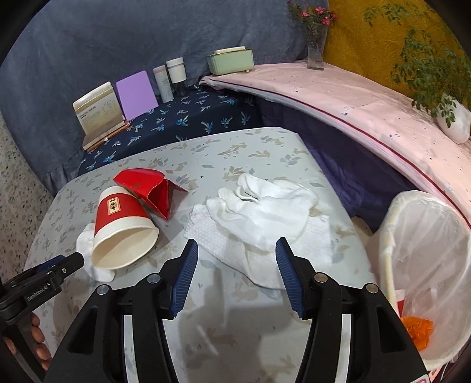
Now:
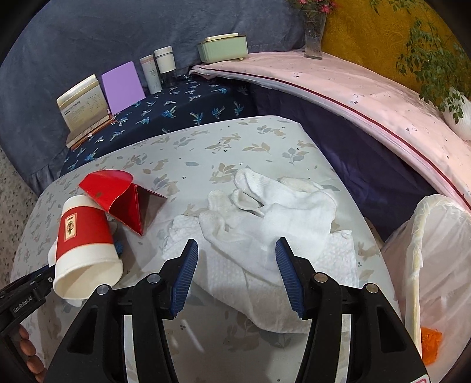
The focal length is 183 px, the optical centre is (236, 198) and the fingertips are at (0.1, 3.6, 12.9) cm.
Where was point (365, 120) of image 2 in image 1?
[353, 129]
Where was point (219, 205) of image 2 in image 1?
[226, 197]
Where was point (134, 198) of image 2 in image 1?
[165, 190]
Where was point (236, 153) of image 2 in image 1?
[243, 159]
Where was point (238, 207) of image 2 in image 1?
[240, 198]
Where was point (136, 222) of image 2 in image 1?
[164, 209]
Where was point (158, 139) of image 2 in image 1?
[176, 145]
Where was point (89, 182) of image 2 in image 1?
[125, 177]
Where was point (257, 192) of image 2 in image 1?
[254, 190]
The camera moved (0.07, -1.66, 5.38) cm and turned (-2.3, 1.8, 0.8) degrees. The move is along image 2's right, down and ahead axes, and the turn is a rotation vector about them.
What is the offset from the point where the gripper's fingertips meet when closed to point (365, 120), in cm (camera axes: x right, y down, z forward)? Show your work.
In image 1: (353, 129)
Lens distortion: too large to triangulate
Depth by eye ≈ 21.5 cm
Right of the camera ≈ 20.2 cm
Down from the camera ≈ -12.2 cm
Offset = (right, down, depth) - fingertips = (20.2, -12.2, 21.5) - (0.1, 3.6, 12.9) = (20.1, -15.8, 8.6) cm
Would the fingertips close on that exact spot? no
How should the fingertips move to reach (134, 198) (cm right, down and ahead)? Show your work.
In image 1: (165, 190)
Lens distortion: too large to triangulate
Depth by eye ≈ 14.3 cm
Right of the camera ≈ -9.0 cm
Down from the camera ≈ 0.0 cm
Offset = (right, down, depth) - fingertips = (-9.0, 0.0, 14.3) - (0.1, 3.6, 12.9) = (-9.1, -3.6, 1.4) cm
Would the fingertips close on that exact spot? no
